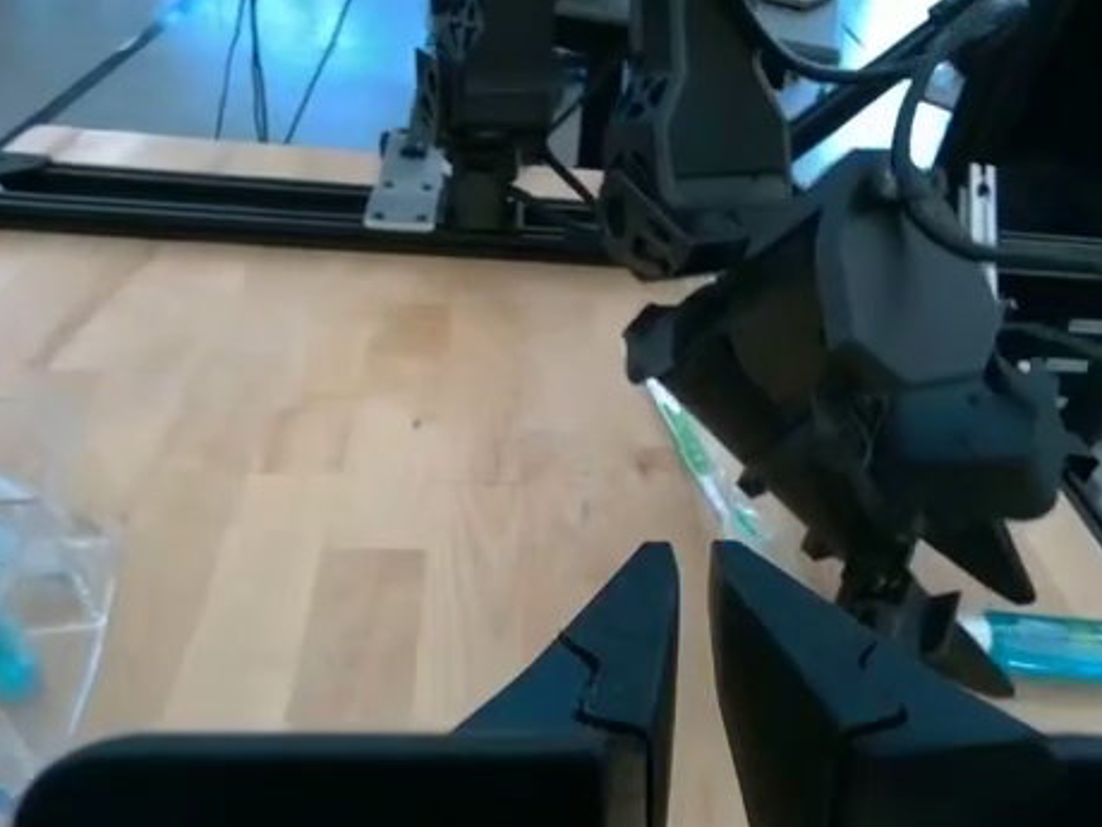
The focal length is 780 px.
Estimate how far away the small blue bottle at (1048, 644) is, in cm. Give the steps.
Actual size ≈ 2.7 cm
Edges: (1046, 676), (1051, 616)
Apparent size = √((1051 - 1046)² + (676 - 616)²) = 60 px
Depth = focal length · actual size / apparent size = 780 · 2.7 / 60 = 35.1 cm
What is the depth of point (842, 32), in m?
1.00
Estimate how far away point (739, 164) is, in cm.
29.9
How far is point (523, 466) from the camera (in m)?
0.42
